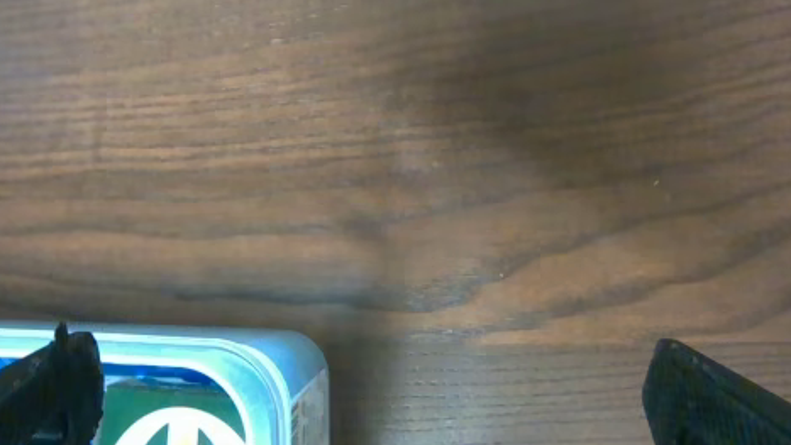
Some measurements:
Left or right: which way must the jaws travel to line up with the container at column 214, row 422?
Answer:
left
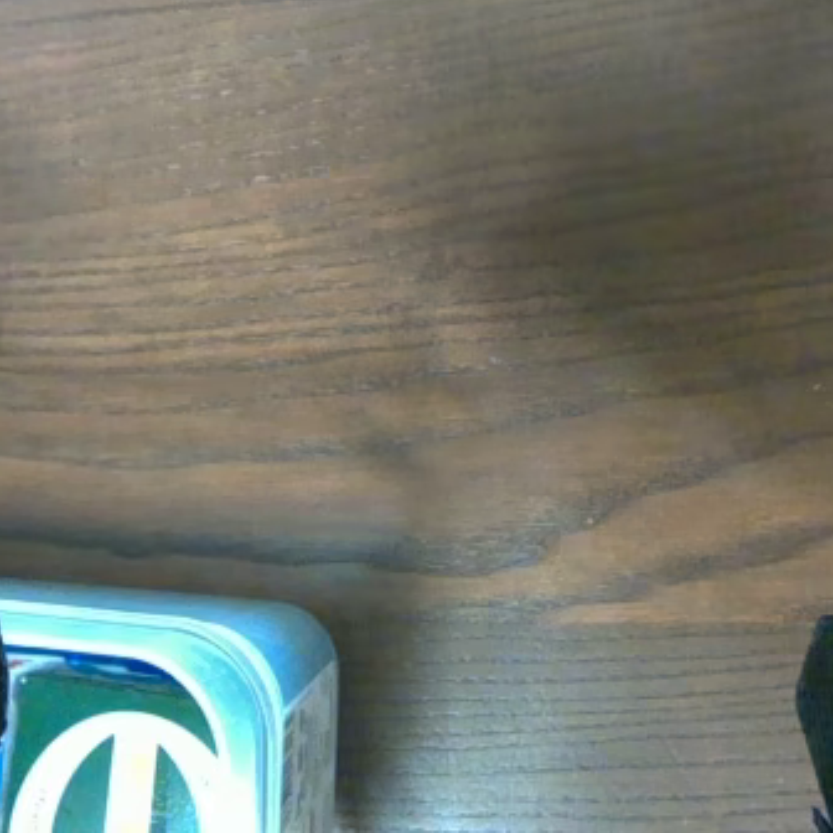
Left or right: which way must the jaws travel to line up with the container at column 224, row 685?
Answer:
left
